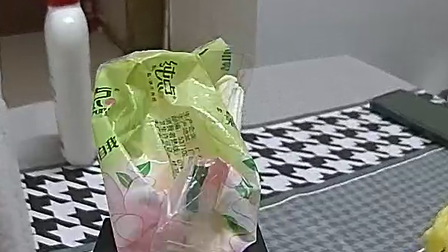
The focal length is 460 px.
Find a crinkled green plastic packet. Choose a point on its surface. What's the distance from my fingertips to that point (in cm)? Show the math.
Where the fingertips would meet: at (177, 231), depth ≈ 13.1 cm
Crinkled green plastic packet: at (174, 176), depth ≈ 11.1 cm
Ahead = object depth - fingertip depth = 11.1 - 13.1 = -2.0 cm
Right of the fingertips ≈ -0.1 cm
Down from the fingertips ≈ -1.9 cm
Straight-line distance = sqrt(ahead^2 + right^2 + down^2) = sqrt((-2.0)^2 + (-0.1)^2 + (-1.9)^2) = 2.8 cm
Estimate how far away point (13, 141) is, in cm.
46.9
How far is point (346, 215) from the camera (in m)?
0.348
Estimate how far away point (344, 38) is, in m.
1.648
